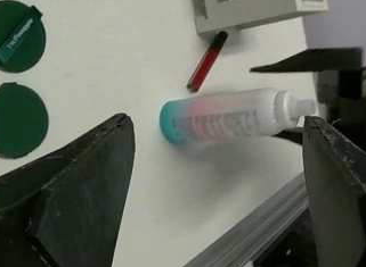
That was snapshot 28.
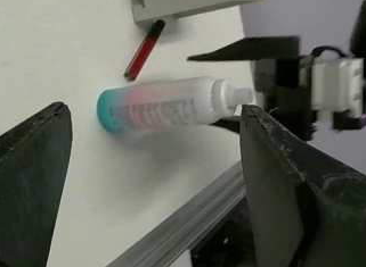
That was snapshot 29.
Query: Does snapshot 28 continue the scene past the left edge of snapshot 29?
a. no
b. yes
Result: b
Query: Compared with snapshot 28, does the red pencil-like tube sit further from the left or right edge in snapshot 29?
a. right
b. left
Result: a
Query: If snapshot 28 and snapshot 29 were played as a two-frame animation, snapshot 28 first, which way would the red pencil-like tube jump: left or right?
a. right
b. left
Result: b
